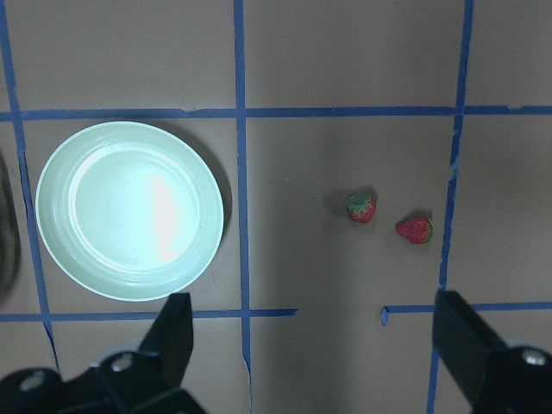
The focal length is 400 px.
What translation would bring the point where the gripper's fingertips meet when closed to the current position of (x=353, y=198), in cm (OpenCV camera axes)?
(6.7, -4.6, 29.3)

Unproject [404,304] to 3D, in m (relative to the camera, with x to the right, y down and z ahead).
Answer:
(0.148, 0.120, 0.490)

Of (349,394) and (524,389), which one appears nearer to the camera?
(524,389)

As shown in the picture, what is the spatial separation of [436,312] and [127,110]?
1.260ft

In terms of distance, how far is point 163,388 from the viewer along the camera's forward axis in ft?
0.298

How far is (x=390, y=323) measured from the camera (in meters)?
0.496

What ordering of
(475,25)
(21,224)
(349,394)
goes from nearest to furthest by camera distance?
(475,25), (21,224), (349,394)

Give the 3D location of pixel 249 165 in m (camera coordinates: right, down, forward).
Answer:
(-0.037, -0.044, 0.445)

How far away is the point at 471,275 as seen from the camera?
485 millimetres

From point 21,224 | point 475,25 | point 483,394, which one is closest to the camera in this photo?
point 483,394

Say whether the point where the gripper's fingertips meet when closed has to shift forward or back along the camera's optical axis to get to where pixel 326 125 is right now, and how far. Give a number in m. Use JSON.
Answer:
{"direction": "forward", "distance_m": 0.278}

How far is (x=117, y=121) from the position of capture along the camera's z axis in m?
0.430

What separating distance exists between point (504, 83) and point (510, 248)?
19.2cm

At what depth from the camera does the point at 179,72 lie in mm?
420

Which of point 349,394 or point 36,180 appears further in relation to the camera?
point 349,394

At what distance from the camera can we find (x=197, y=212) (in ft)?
1.469

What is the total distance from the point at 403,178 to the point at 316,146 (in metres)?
0.106

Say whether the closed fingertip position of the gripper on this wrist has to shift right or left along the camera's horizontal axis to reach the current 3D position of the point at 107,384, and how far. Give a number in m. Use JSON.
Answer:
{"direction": "left", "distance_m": 0.052}

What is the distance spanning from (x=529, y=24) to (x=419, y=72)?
12.4 cm

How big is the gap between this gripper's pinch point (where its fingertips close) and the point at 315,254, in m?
0.314

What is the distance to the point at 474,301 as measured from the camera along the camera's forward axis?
493mm

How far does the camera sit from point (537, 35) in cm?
42.4

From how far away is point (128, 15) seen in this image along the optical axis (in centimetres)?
40.5

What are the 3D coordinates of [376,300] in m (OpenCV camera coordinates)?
(0.113, 0.115, 0.488)

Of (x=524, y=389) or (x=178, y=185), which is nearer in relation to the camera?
(x=524, y=389)

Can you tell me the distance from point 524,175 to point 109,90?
46.7 centimetres

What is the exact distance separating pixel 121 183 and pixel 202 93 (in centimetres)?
13.2
